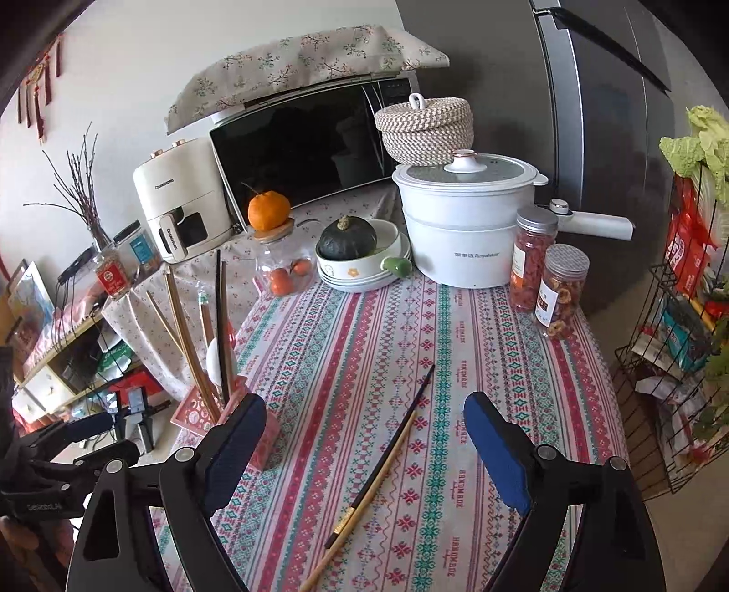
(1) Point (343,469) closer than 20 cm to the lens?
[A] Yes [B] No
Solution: B
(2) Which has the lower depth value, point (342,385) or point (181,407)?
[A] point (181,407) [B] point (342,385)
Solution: A
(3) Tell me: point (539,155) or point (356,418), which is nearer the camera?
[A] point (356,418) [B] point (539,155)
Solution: A
